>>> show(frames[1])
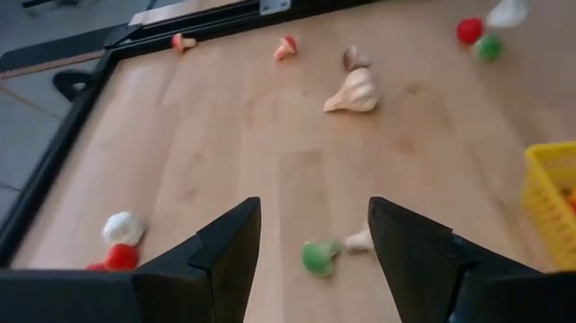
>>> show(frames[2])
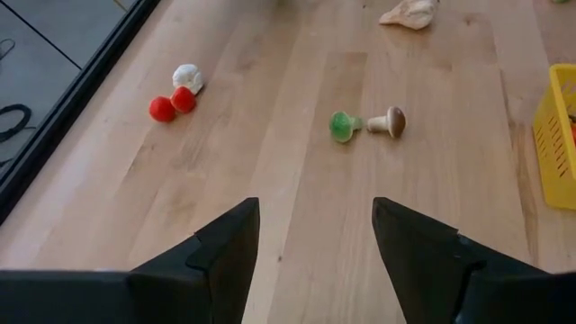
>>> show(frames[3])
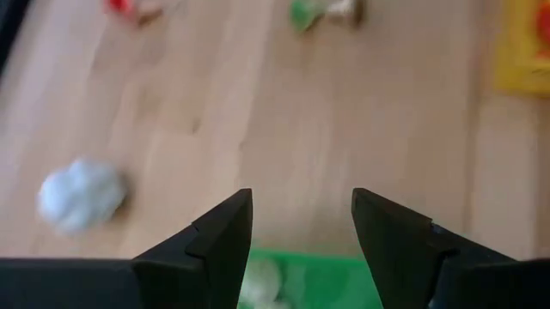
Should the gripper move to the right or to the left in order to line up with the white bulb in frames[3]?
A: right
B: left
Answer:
B
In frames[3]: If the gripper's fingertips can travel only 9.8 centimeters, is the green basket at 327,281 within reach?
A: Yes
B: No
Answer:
B
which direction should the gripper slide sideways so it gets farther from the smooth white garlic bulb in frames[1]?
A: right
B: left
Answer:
B
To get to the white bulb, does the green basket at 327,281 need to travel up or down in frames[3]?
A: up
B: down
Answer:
A
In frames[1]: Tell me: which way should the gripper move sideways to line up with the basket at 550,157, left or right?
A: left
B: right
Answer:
B
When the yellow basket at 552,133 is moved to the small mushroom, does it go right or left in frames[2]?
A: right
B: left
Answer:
B
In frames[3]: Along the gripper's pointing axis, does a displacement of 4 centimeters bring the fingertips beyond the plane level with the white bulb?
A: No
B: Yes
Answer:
A
